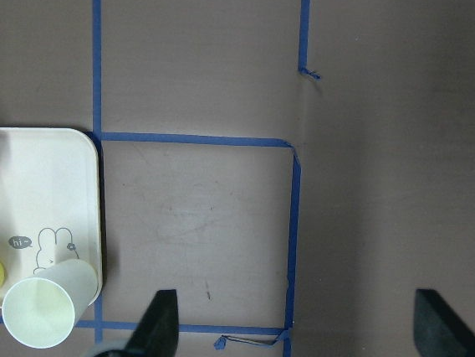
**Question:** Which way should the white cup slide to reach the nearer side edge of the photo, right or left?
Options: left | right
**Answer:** left

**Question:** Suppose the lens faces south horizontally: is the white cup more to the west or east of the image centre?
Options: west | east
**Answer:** east

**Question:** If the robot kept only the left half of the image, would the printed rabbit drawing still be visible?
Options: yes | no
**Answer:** yes

